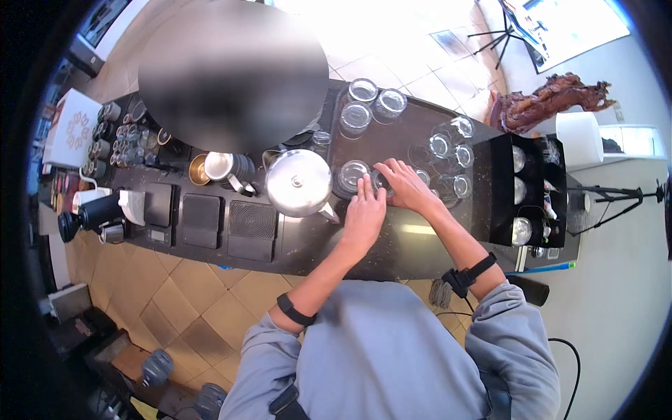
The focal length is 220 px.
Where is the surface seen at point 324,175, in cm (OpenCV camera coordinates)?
(-5.2, -6.6, 37.5)

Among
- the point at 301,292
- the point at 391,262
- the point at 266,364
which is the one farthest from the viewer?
the point at 391,262

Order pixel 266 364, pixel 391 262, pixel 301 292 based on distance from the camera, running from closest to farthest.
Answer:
pixel 266 364, pixel 301 292, pixel 391 262

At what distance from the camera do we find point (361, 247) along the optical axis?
395mm

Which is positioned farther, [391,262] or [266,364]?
[391,262]

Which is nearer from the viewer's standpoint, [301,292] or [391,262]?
[301,292]

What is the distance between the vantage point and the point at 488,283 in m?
0.34

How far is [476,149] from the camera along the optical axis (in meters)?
0.72

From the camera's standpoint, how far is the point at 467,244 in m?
0.37

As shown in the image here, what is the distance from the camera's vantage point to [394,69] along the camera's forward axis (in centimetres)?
153.2

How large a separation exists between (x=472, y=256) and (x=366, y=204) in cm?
23.8

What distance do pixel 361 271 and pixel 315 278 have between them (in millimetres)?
269

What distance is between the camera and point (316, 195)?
0.38 metres

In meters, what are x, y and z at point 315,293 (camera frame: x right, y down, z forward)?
(-0.070, 0.146, 0.367)

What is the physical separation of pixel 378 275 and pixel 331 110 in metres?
0.51

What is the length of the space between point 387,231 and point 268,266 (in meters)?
0.37

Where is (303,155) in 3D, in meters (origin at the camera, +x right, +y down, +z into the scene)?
(-0.089, -0.100, 0.363)

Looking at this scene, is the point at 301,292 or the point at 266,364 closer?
the point at 266,364

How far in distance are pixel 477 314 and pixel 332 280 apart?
0.28 metres

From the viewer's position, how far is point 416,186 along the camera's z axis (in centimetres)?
44.0

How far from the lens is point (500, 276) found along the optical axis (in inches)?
13.48

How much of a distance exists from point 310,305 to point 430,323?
212mm

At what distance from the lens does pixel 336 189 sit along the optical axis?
571mm
